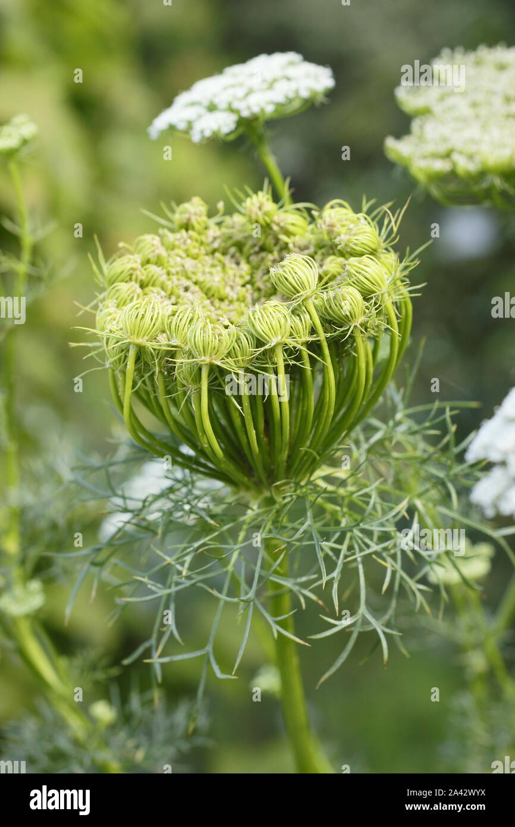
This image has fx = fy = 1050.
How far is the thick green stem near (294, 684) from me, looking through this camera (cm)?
Roughly 30.2 cm from the viewpoint.

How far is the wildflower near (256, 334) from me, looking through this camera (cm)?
Roughly 25.1 cm from the viewpoint.

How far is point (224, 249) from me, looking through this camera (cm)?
Roughly 29.2 cm from the viewpoint.

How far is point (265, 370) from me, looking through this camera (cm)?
Roughly 26.1 cm from the viewpoint.

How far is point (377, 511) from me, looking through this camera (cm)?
Roughly 28.8 cm from the viewpoint.

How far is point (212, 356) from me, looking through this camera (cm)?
Roughly 25.1 cm from the viewpoint.

